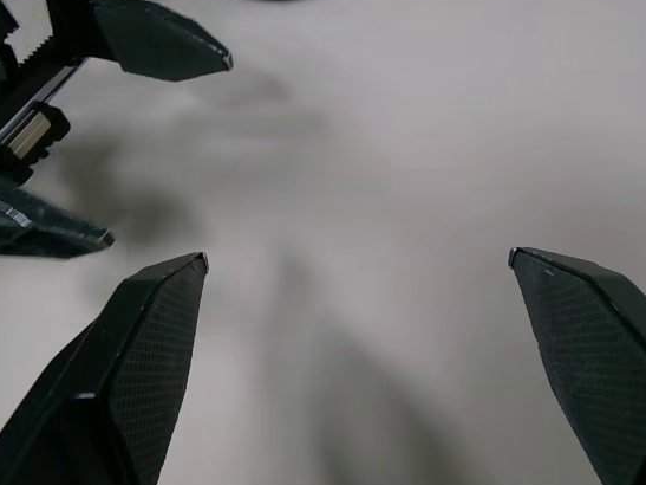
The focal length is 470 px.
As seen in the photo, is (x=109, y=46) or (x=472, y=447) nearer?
(x=472, y=447)

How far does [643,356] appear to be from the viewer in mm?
65

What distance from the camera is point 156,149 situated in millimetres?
199

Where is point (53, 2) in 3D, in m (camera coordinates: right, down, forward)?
(-0.095, -0.084, 0.156)

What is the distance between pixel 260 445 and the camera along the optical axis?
11.5cm

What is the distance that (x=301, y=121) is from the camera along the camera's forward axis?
0.605 ft

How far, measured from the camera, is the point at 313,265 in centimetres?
14.3

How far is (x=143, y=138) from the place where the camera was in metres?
0.205

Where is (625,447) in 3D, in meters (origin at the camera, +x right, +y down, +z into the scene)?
(0.043, 0.029, 0.068)

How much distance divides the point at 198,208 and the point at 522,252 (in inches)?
4.57

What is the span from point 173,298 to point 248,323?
0.056 metres

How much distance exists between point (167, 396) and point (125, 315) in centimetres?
1.7

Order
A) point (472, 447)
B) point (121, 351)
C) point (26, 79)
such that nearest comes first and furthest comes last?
point (121, 351), point (472, 447), point (26, 79)

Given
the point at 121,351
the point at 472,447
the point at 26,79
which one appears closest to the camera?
the point at 121,351

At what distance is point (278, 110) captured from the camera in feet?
0.631

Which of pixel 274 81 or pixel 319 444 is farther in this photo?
pixel 274 81

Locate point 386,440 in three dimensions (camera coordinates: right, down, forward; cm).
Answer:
(1.5, 4.7, 11.1)

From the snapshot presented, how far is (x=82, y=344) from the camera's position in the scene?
0.215ft

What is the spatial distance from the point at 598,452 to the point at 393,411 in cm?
4.9

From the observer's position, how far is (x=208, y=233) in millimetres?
163

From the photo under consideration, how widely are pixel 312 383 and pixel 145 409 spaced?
6.0cm

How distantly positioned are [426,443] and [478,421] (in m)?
0.013
